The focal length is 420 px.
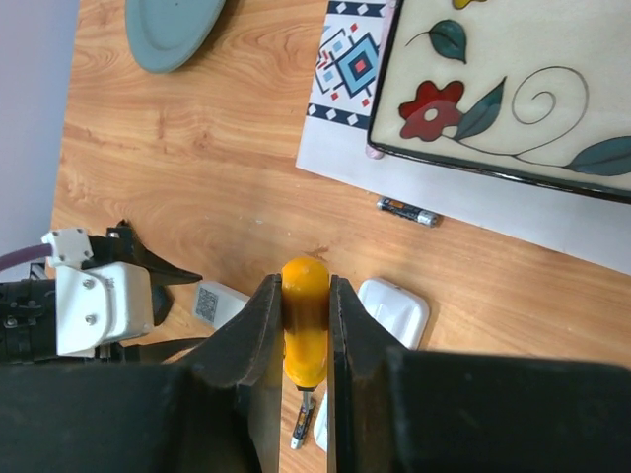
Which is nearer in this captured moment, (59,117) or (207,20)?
(207,20)

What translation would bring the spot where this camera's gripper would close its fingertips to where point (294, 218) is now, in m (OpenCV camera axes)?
(-0.008, -0.032, 0.204)

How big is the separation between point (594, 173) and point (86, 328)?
0.890ft

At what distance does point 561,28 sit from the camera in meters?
0.22

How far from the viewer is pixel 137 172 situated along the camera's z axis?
52.7 cm

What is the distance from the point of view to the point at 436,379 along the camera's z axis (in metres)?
0.03

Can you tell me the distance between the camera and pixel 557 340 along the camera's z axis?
229 mm

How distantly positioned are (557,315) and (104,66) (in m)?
0.65

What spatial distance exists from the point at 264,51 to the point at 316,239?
18.5cm

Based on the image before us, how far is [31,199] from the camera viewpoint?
0.72 m

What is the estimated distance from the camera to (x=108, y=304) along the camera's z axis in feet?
0.74

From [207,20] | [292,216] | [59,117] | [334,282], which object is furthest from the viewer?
[59,117]

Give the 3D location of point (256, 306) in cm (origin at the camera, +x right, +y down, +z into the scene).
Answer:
(-1.5, 1.8, 10.8)

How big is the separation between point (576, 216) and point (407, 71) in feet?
0.43

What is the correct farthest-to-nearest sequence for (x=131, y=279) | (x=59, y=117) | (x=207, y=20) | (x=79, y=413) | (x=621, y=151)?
(x=59, y=117) → (x=207, y=20) → (x=131, y=279) → (x=621, y=151) → (x=79, y=413)

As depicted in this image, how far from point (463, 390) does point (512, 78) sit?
245 mm

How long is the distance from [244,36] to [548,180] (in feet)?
1.02

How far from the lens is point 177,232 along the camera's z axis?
46.5cm

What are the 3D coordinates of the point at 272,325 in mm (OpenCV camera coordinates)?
(-10, 20, 96)

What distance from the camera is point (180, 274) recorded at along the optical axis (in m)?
0.37

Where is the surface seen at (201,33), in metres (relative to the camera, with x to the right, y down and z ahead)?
(-0.112, -0.199, 0.410)

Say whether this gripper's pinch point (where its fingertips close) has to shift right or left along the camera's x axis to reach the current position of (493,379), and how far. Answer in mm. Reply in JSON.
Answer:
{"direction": "right", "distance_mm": 24}

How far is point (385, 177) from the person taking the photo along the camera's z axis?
11.54 inches

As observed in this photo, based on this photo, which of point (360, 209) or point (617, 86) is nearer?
point (617, 86)

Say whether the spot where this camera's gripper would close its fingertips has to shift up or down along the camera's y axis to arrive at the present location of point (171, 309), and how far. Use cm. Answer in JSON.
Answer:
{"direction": "down", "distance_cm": 6.5}

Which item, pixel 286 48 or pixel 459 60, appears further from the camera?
pixel 286 48

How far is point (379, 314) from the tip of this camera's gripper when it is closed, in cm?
14.2
